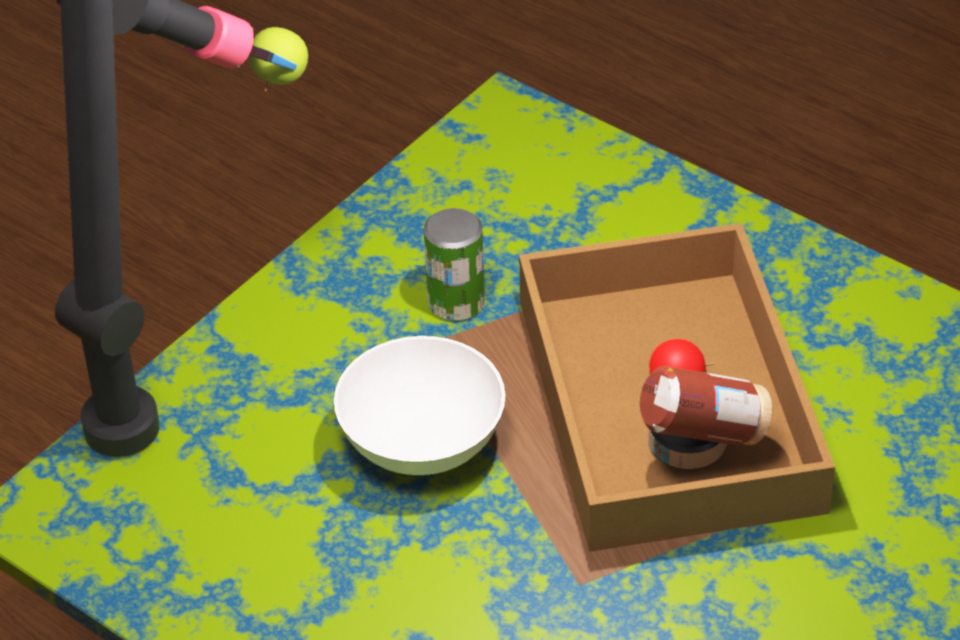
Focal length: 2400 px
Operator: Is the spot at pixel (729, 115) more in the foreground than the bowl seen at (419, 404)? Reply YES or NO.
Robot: NO
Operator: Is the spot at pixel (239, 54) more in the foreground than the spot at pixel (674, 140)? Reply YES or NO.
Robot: YES
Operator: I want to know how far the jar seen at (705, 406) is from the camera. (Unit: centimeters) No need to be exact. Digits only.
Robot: 249
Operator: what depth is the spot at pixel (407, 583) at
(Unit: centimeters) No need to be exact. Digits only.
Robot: 249
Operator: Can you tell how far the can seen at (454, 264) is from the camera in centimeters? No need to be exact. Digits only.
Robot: 269
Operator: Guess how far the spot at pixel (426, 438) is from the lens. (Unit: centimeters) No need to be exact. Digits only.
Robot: 263
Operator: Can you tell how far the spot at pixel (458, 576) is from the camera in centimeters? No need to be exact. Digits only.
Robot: 249
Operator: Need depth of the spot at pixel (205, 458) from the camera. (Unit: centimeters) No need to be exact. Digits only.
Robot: 262
